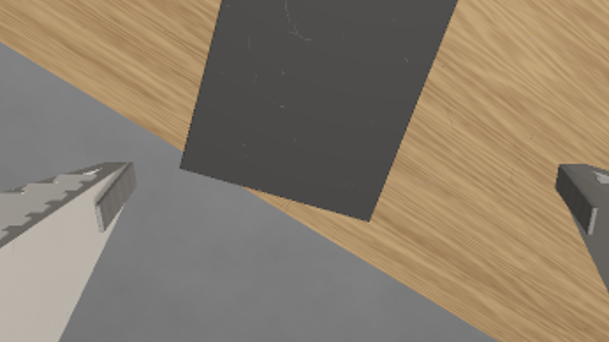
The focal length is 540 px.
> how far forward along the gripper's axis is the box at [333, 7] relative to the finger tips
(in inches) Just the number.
8.5
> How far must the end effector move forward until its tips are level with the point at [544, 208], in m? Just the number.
0.248
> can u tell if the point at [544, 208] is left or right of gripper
right
